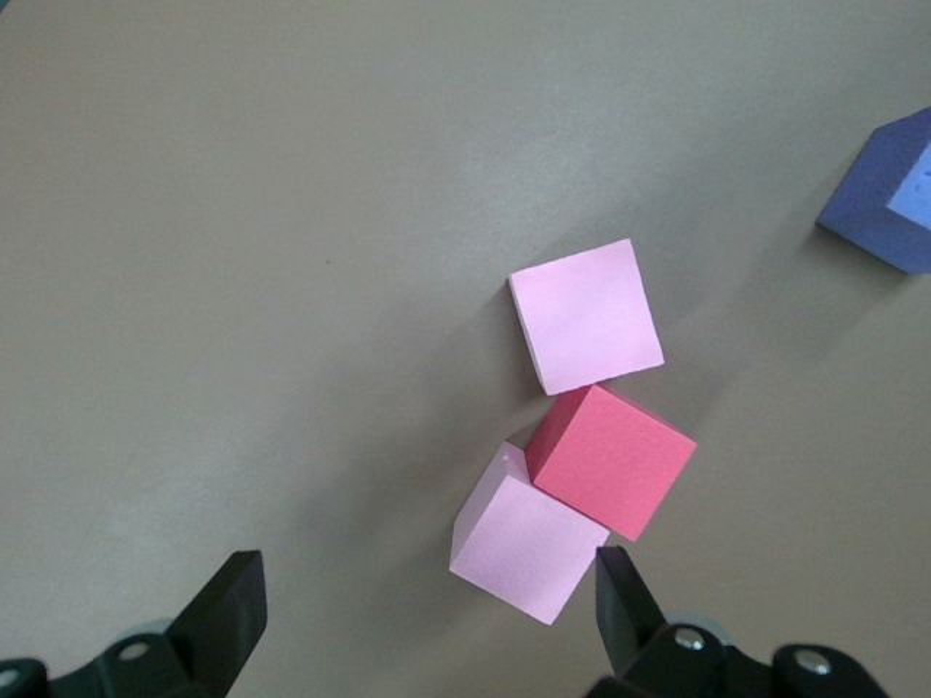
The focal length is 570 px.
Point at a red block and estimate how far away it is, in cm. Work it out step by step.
Location: (608, 458)
Endpoints: (574, 508), (636, 405)
Size in pixels = √((636 − 574)² + (508 − 405)²) = 120 px
True size ≈ 5.9 cm
Depth = focal length × true size / size in pixels = 570 × 5.9 / 120 = 28.0 cm
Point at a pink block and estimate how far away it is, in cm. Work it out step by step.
Location: (521, 546)
Endpoints: (491, 592), (549, 498)
Size in pixels = √((549 − 491)² + (592 − 498)²) = 110 px
True size ≈ 5.7 cm
Depth = focal length × true size / size in pixels = 570 × 5.7 / 110 = 29.5 cm
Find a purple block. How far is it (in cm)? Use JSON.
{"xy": [877, 210], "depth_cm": 26.6}
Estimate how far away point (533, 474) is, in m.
0.288
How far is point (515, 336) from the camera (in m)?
0.330
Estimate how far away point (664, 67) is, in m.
0.310
